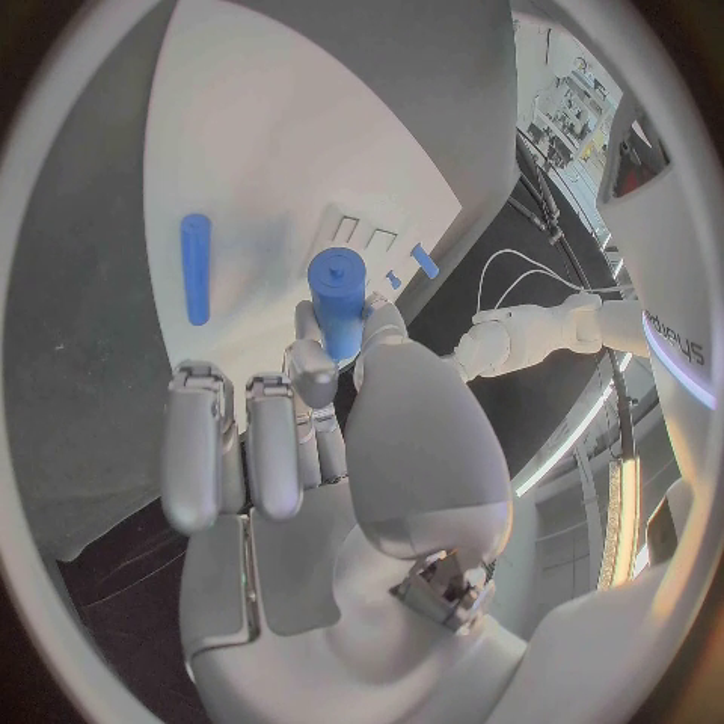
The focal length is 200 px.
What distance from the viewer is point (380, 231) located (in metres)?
0.159

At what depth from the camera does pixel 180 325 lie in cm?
10.3

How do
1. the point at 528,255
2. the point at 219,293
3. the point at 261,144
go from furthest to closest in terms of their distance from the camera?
the point at 528,255 > the point at 219,293 > the point at 261,144

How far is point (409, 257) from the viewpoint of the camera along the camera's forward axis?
283mm

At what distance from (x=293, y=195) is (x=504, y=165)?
442mm

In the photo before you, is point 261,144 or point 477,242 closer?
point 261,144

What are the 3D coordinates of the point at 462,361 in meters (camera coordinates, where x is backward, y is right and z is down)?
(-0.370, 0.212, 0.001)

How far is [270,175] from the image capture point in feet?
0.278

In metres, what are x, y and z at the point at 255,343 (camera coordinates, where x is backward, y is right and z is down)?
(-0.181, -0.095, -0.014)

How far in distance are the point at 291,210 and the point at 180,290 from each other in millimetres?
78

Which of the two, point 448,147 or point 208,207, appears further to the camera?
point 448,147

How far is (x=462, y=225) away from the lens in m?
0.357

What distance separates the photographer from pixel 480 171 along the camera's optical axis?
0.229 metres

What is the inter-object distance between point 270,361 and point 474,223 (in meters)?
0.515

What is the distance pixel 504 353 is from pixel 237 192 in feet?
1.486

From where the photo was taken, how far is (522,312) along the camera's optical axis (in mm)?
350

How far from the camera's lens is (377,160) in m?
0.120
